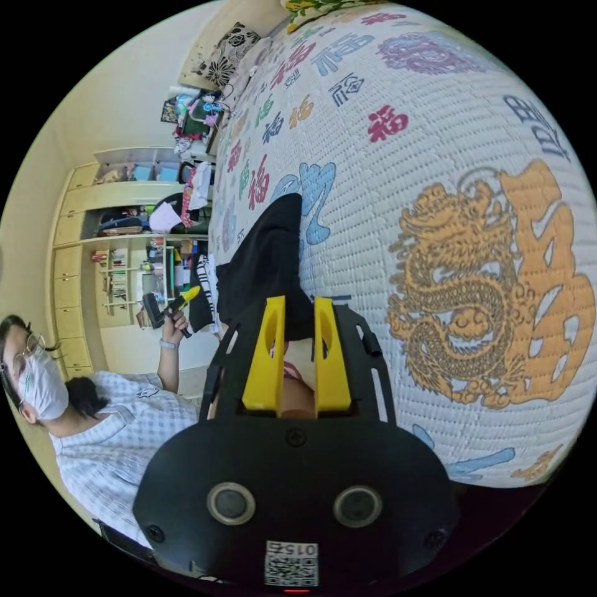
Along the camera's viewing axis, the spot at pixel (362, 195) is fourteen centimetres out.
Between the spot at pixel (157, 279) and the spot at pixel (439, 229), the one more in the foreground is the spot at pixel (439, 229).
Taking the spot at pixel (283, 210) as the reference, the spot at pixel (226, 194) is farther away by thirty-six centimetres.
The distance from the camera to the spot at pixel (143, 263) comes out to two hundred two centimetres.
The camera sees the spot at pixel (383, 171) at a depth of twelve centimetres.
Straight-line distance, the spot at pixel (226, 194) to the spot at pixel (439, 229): seventy-two centimetres.
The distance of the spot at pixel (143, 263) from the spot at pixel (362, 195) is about three hundred fourteen centimetres.
